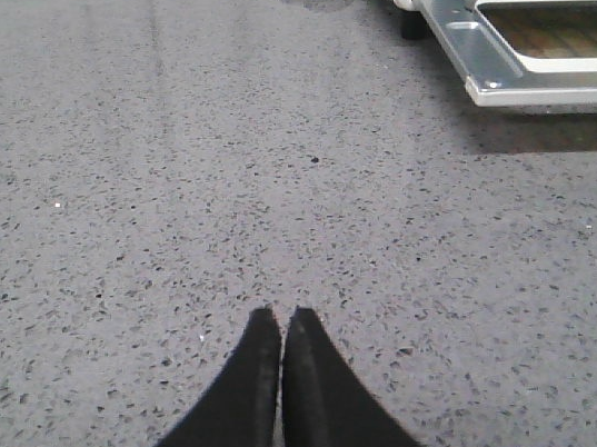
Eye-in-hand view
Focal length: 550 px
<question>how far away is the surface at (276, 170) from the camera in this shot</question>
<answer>259 mm</answer>
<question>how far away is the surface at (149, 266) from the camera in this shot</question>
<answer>206 mm</answer>
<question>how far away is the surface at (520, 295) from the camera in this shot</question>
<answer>192 mm</answer>
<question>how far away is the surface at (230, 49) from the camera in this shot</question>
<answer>393 mm</answer>
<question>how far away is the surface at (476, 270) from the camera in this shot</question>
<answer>202 mm</answer>
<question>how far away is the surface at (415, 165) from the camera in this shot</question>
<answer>260 mm</answer>
